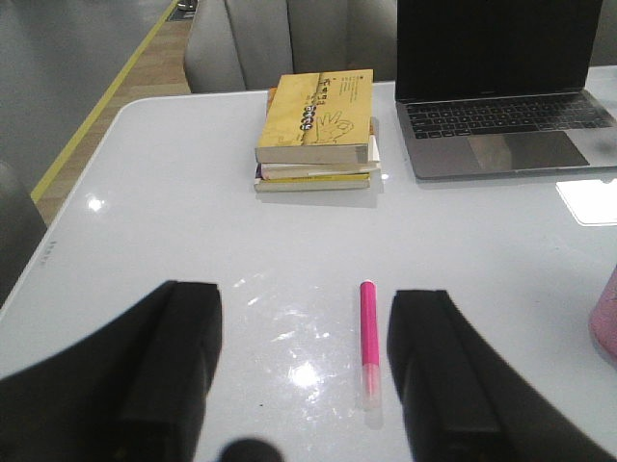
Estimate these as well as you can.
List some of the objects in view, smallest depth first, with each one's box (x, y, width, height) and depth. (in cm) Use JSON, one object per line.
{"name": "pink marker pen", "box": [361, 281, 20, 129], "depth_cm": 41.6}
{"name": "book", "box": [255, 167, 115, 25], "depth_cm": 61.3}
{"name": "book", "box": [260, 135, 121, 45], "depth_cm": 62.0}
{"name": "book", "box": [255, 69, 117, 95], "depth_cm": 63.9}
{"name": "gray chair", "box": [0, 161, 46, 146], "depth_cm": 74.3}
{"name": "laptop", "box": [395, 0, 222, 179], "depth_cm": 76.5}
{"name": "gray chair", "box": [184, 0, 212, 92], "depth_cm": 104.5}

